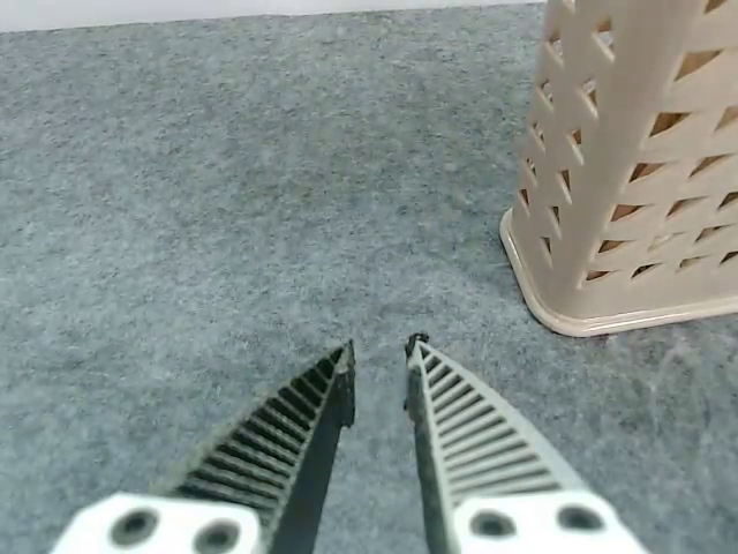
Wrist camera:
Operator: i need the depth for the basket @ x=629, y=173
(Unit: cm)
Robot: approx. 14.0 cm
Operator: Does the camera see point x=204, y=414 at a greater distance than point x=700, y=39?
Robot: yes
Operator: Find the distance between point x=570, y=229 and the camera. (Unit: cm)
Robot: approx. 17.1 cm
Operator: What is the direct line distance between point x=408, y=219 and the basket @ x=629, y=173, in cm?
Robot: approx. 11.8 cm
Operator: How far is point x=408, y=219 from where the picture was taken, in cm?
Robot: approx. 24.7 cm
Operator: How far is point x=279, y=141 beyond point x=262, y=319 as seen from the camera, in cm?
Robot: approx. 7.5 cm
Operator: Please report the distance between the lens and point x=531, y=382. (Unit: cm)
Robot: approx. 19.1 cm
